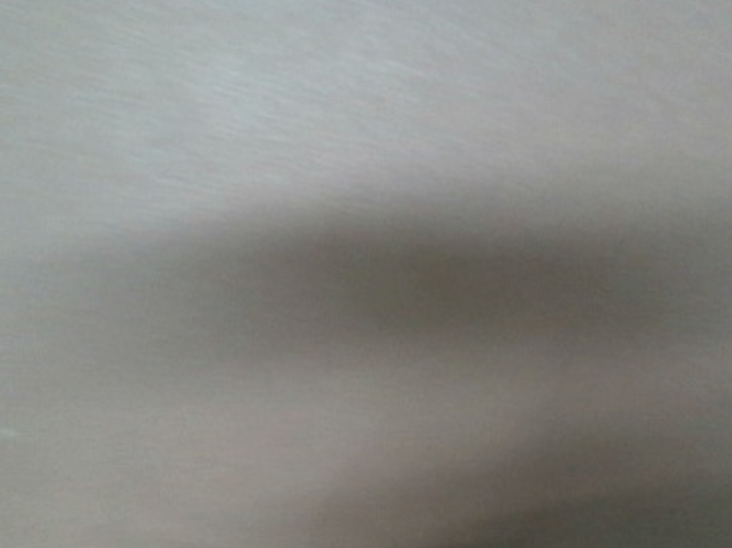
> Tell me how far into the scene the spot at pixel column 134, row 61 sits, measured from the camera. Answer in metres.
0.147 metres
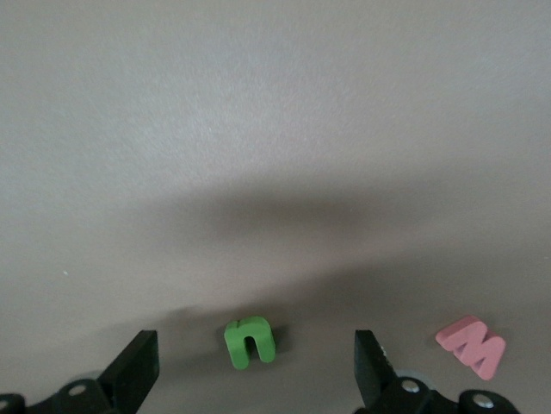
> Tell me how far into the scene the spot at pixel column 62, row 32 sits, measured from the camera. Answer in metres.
0.156 metres
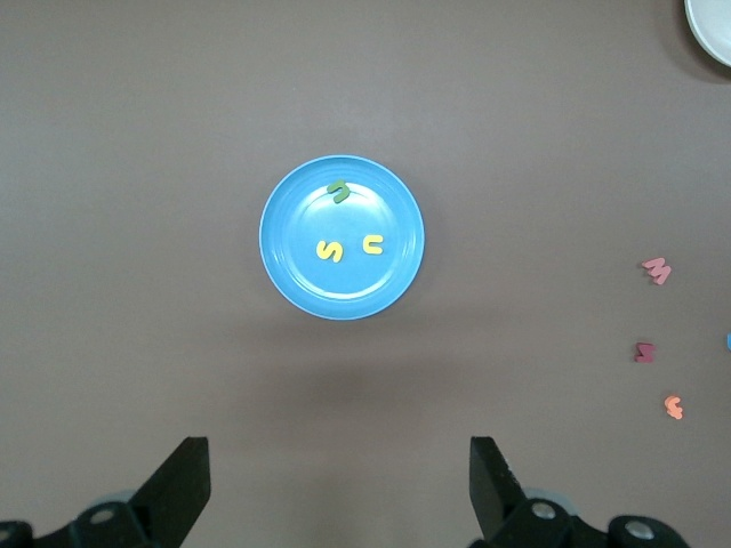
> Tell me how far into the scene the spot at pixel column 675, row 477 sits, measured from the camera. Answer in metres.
0.601 metres
